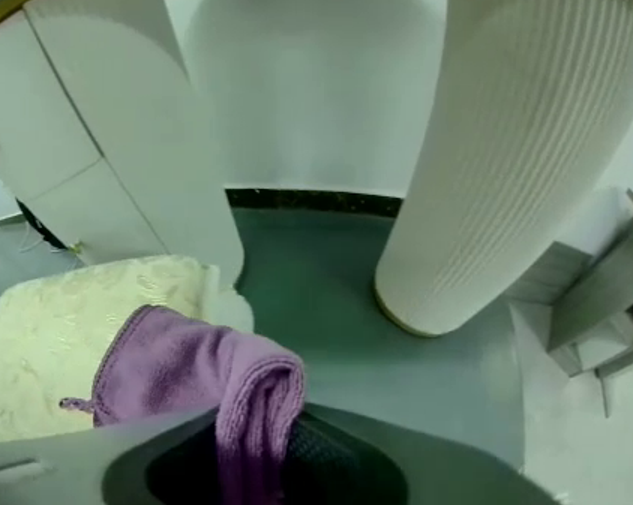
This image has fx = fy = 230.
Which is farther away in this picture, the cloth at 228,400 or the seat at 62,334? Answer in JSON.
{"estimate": "seat"}

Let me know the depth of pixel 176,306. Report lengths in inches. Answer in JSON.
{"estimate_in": 5.5}

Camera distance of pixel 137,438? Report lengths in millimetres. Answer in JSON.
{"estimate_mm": 43}

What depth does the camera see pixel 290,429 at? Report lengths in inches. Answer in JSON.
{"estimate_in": 3.0}

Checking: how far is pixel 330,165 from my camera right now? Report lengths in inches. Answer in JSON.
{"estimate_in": 28.3}

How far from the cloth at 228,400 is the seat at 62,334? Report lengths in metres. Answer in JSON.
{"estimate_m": 0.172}

